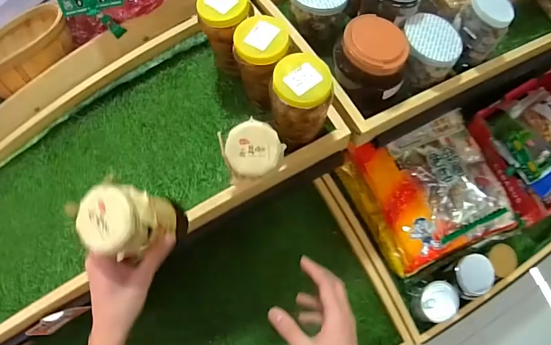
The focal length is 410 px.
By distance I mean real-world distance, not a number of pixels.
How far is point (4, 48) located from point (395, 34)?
90.5 cm

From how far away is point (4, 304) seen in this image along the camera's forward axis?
0.585 m

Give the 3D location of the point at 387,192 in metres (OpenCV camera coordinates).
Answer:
(0.254, 0.037, 0.919)

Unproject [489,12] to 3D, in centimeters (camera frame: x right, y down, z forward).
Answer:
(33.6, -26.4, 54.8)

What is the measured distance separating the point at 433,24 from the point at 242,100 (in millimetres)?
340

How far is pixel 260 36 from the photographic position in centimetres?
51.4

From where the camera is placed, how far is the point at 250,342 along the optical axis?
0.888m

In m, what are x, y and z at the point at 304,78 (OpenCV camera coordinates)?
(0.037, -0.113, 0.490)

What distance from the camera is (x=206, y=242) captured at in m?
0.892

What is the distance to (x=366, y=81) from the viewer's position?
0.609 m

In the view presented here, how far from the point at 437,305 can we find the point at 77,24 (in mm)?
1023

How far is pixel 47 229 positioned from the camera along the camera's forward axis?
626mm

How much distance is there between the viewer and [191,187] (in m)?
0.637

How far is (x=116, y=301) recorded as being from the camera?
39.8 centimetres

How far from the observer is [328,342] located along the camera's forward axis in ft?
1.405
